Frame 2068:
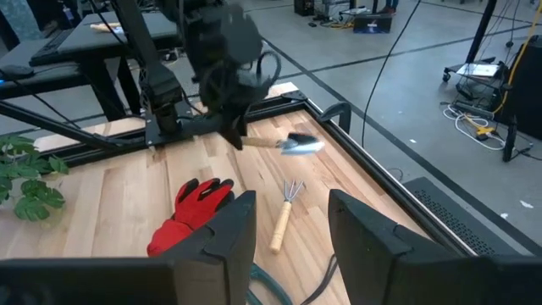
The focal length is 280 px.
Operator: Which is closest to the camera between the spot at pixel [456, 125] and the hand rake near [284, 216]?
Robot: The hand rake near [284, 216], I think.
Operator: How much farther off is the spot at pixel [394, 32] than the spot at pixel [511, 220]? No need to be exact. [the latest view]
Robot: by 9 feet
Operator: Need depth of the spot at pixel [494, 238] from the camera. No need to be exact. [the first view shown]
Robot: Approximately 2 feet.
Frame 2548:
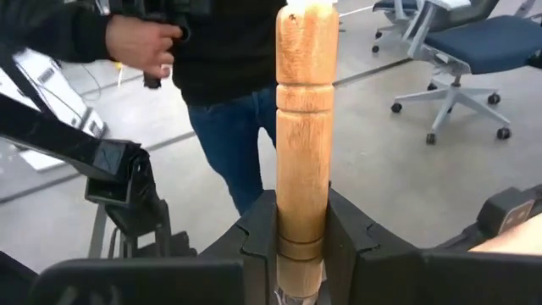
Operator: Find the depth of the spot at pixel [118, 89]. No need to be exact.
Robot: It's about 10 feet away.
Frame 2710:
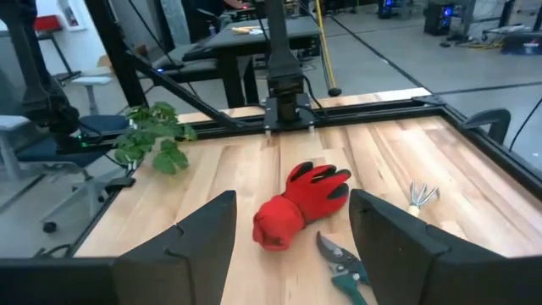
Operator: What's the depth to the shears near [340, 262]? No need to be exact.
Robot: 1 foot or so.
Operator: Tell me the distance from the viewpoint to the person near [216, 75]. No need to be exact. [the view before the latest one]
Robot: About 2 feet.
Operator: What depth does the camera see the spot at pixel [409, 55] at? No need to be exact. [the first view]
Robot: Approximately 11 feet.
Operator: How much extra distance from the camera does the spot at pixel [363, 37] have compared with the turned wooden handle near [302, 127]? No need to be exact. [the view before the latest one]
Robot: Approximately 9 feet.
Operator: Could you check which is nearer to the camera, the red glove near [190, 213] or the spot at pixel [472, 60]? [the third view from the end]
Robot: The red glove near [190, 213] is in front.
